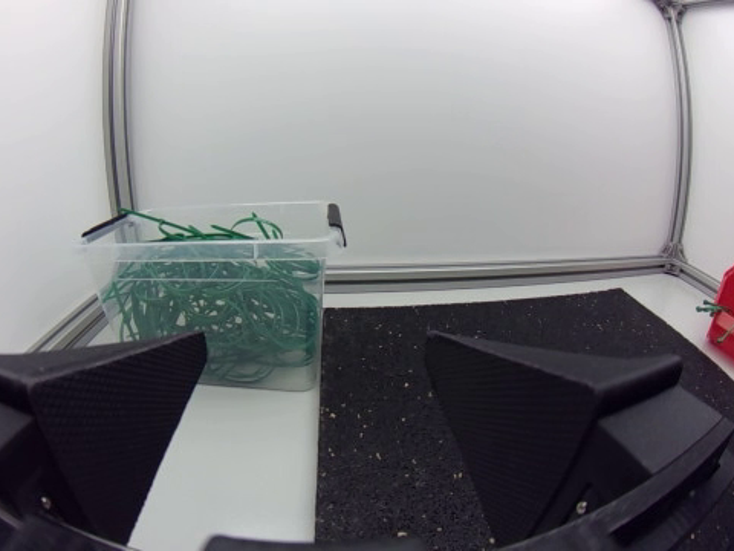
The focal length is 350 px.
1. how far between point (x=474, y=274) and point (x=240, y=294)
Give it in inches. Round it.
It comes to 18 in.
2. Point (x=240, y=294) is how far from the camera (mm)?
The camera is 299 mm from point (x=240, y=294).
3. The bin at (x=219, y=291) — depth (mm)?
Around 295 mm.
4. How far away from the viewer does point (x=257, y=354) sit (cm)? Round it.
Its depth is about 33 cm.
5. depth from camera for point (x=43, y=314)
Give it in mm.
Approximately 321 mm.
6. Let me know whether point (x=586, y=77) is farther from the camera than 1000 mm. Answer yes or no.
No
